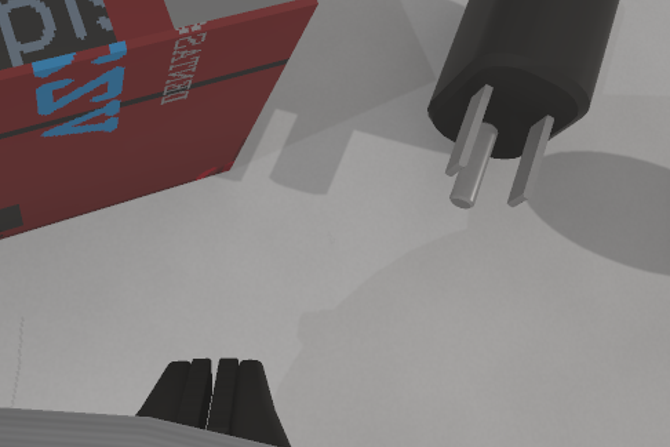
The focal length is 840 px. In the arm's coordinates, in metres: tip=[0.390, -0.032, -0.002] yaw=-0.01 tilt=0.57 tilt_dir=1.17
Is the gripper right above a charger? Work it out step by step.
Charger: pixel (527, 54)
Going straight down, the gripper lands at: (178, 397)
Gap right in the picture ≈ 0.054 m
Gap up in the picture ≈ 0.055 m
Picture right, in the arm's axes = (cos(yaw), sin(yaw)) = (cos(-0.01), sin(-0.01)) = (1.000, -0.010)
Picture up, in the arm's axes = (-sin(yaw), cos(yaw)) = (0.010, 1.000)
Move = gap right × picture right + gap up × picture up = 0.054 × (1.000, -0.010) + 0.055 × (0.010, 1.000) = (0.055, 0.054) m
New position = tip + move = (0.390, -0.032) + (0.055, 0.054) = (0.445, 0.022) m
Distance to move = √(0.055² + 0.054²) = 0.077 m
Lined up (within 0.02 m)? 0.077 ≥ 0.02, so no
